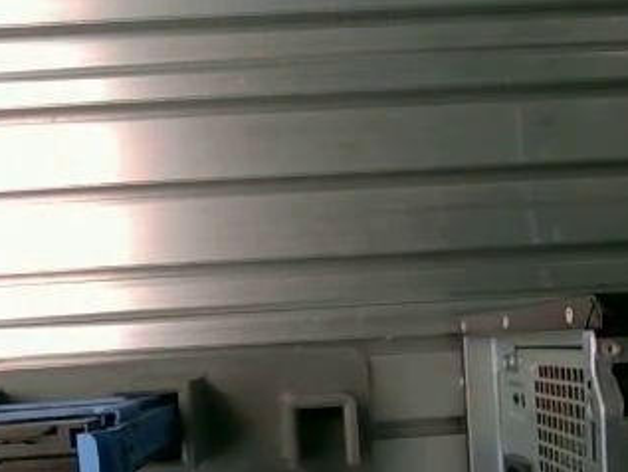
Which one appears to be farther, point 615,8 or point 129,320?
point 615,8

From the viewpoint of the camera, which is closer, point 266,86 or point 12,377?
point 12,377

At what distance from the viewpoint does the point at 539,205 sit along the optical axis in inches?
15.03

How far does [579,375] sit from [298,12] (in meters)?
0.226

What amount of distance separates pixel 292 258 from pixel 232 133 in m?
0.066

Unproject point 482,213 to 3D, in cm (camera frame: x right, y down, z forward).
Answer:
(8.1, -1.0, 38.1)

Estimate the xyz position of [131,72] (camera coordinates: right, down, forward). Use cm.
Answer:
(-8.7, -7.8, 38.5)

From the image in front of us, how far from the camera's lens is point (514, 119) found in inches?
15.24

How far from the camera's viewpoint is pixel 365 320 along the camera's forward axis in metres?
0.372

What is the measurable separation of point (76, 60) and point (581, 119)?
0.245 m

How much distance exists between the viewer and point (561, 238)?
14.95 inches

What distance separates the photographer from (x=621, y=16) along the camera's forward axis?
39.6 cm

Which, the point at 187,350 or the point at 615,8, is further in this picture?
the point at 615,8

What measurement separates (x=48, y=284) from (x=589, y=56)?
11.13 inches

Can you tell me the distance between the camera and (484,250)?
378mm

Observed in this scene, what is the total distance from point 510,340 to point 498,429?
4.5cm

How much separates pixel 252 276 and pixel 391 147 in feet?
0.298

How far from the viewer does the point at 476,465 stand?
0.353m

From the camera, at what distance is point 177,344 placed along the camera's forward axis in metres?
0.368

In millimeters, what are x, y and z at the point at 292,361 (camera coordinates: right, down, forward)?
(-10, 59, 363)

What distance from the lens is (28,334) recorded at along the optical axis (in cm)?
36.6
